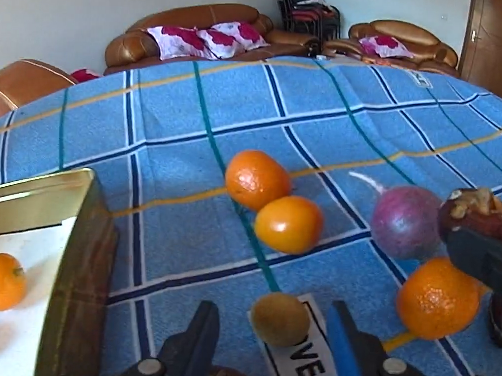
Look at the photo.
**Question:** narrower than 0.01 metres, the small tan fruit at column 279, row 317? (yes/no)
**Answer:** no

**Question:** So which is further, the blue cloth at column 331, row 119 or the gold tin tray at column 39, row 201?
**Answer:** the blue cloth

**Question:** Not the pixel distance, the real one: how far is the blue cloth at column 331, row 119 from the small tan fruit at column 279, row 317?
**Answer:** 0.242 metres

